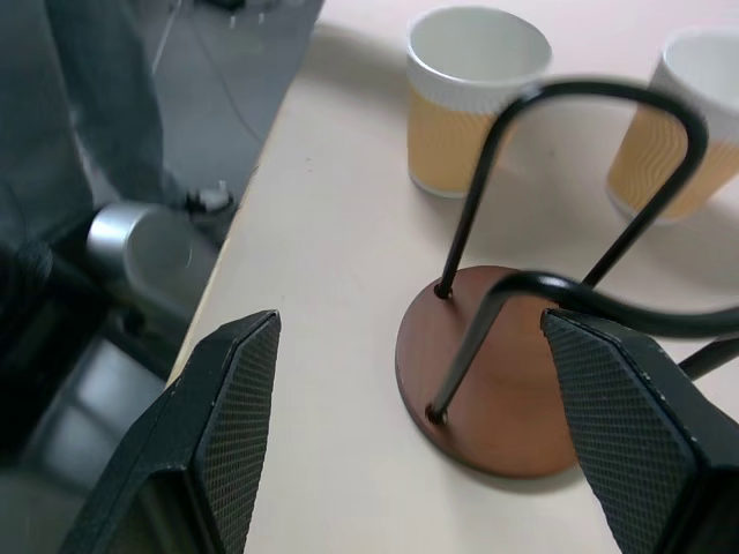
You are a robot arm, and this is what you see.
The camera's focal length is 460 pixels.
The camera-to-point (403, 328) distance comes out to 22cm.
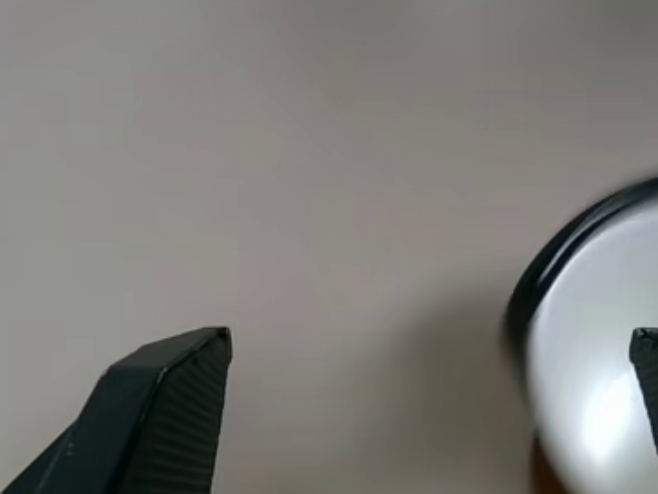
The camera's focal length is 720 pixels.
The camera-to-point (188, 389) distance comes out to 8cm.
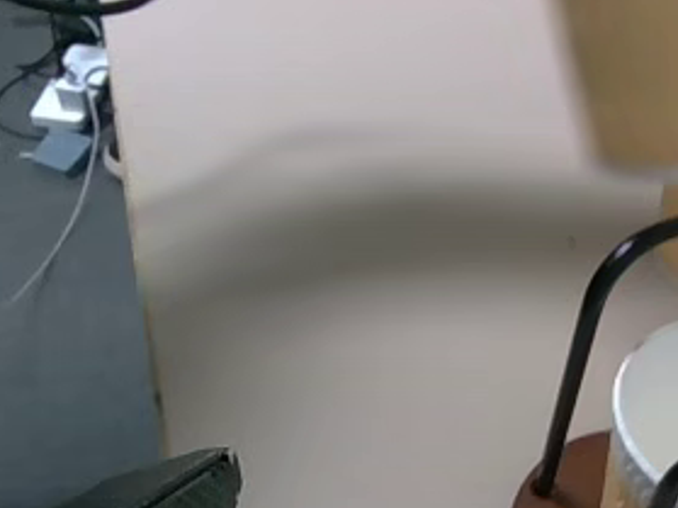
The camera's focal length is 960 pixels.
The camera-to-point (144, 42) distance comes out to 56cm.
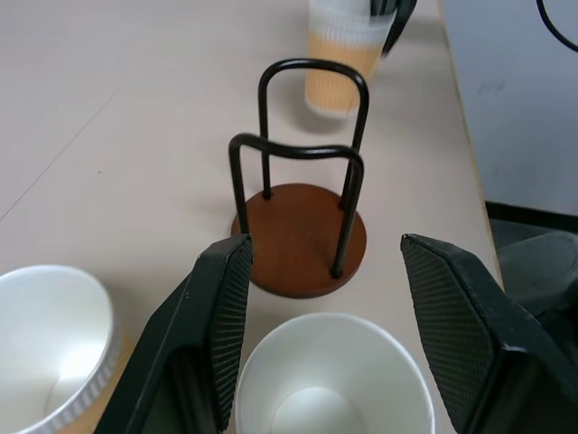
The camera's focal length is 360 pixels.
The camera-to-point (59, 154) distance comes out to 34cm.
